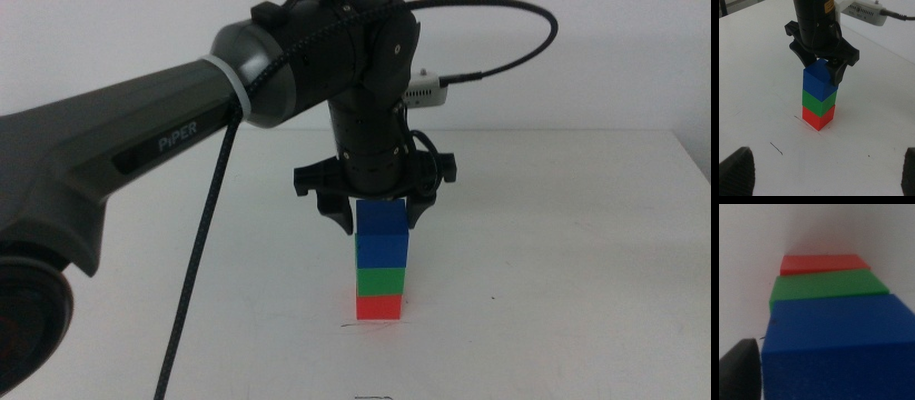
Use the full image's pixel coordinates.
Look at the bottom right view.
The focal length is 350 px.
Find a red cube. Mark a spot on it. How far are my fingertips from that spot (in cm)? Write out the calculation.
Where the fingertips would meet: pixel (853, 358), depth ~ 11.9 cm
Red cube: pixel (822, 262), depth ~ 22.2 cm
Ahead = object depth - fingertip depth = 22.2 - 11.9 = 10.3 cm
Right of the fingertips ~ -1.6 cm
Down from the fingertips ~ -3.6 cm
Total distance = sqrt(ahead**2 + right**2 + down**2) = sqrt(10.3**2 + (-1.6)**2 + (-3.6)**2) = 11.0 cm
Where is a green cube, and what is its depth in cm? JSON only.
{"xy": [822, 286], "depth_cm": 18.2}
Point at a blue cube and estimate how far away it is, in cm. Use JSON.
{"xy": [850, 360], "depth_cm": 11.2}
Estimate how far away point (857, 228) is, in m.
0.233
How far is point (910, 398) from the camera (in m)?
0.119
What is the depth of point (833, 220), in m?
0.231
